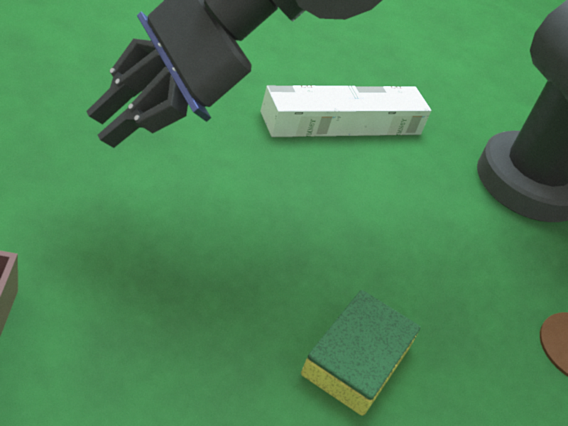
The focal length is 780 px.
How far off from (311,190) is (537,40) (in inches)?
11.92

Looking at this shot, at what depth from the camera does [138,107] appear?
2.213 ft

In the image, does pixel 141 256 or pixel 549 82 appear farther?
pixel 549 82

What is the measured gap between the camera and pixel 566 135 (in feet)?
2.87

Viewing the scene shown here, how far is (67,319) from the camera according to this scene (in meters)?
0.68

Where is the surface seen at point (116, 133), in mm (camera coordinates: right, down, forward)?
(-147, -70, 685)

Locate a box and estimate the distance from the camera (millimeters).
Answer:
[343,111], 934 millimeters

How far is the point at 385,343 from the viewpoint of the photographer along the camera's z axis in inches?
27.52

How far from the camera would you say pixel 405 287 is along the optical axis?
799mm

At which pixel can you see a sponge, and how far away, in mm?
(360, 351), 686 mm

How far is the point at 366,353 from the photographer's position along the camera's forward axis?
0.69 m

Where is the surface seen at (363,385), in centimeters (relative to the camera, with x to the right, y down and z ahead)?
(6.7, 14.6, 66.0)

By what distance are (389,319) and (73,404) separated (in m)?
0.29

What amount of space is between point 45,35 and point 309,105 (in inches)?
13.67

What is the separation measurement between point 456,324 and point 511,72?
0.54 metres

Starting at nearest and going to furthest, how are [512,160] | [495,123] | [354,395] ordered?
[354,395] < [512,160] < [495,123]

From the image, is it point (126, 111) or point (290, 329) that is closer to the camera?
point (126, 111)

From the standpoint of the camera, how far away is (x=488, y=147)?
0.96 m

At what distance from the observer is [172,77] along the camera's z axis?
663 mm
